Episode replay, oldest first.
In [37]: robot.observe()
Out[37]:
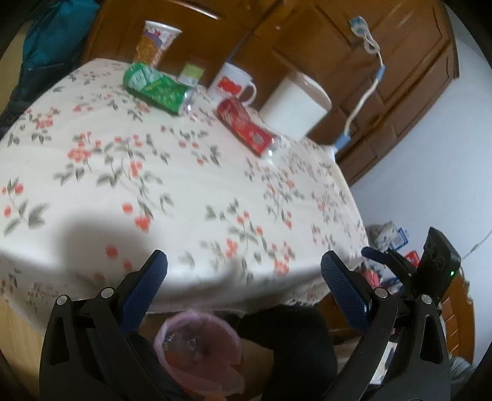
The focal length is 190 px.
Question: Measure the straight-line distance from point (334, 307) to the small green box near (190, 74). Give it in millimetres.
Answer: 1289

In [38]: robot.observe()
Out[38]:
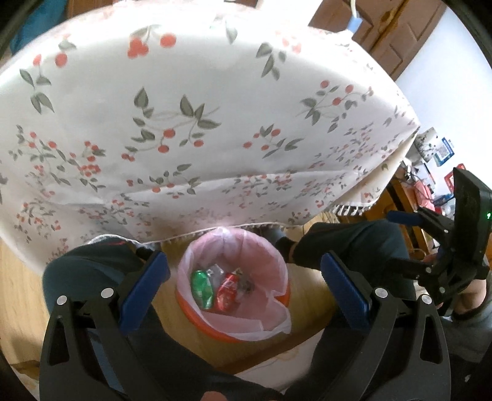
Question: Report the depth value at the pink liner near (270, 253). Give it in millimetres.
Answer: 482

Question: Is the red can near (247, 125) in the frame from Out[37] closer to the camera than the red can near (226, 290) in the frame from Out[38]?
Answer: Yes.

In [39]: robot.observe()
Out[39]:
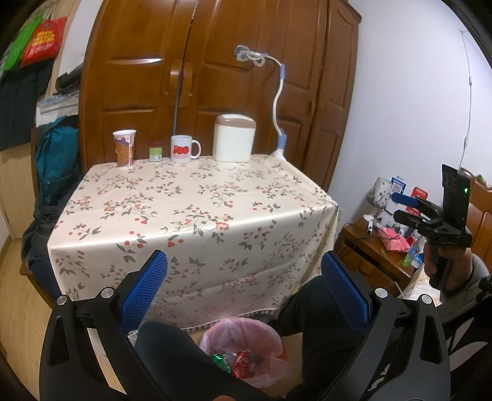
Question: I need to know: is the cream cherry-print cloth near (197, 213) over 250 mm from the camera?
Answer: Yes.

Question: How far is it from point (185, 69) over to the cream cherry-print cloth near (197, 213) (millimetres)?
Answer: 635

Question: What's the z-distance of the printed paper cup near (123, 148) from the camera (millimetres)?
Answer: 584

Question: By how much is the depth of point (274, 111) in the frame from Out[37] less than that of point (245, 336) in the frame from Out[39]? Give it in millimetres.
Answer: 98

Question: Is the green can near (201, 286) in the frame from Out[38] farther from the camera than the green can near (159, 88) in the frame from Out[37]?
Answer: Yes.

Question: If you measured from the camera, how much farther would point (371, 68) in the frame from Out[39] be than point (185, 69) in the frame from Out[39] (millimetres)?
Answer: 358

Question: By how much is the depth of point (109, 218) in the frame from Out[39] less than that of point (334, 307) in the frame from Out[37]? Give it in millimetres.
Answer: 564

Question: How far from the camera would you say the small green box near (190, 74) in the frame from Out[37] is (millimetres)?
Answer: 406

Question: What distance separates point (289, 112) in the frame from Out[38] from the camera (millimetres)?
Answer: 185

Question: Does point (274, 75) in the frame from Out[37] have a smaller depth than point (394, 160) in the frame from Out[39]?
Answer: Yes.

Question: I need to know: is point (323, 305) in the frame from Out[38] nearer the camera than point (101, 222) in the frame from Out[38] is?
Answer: No.

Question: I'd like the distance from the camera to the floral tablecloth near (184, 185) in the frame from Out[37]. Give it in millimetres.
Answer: 222

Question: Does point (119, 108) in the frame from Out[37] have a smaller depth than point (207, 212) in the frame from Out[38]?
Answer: Yes.

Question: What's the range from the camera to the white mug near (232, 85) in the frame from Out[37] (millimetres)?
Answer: 422

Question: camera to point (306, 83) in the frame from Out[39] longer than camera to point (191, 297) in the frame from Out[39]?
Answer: Yes.

